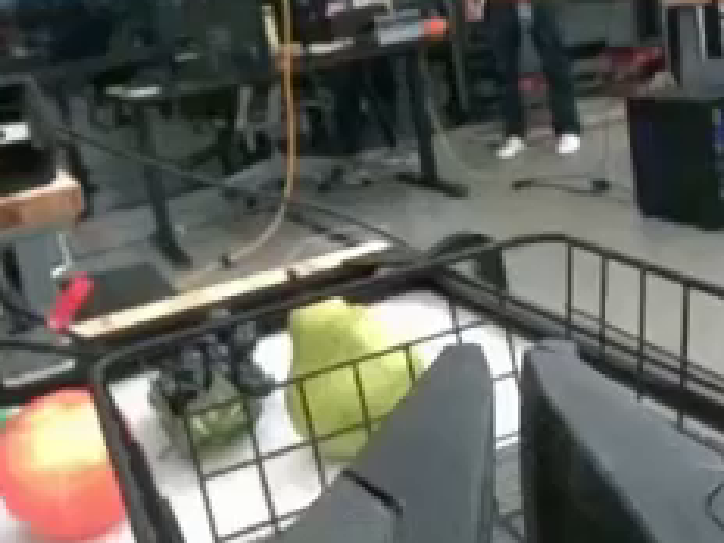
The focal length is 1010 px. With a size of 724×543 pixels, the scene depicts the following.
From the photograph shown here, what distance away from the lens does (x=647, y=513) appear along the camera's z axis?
0.067 m

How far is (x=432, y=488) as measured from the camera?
0.237 feet

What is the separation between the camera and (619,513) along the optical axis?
69 mm

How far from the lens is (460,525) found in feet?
0.221
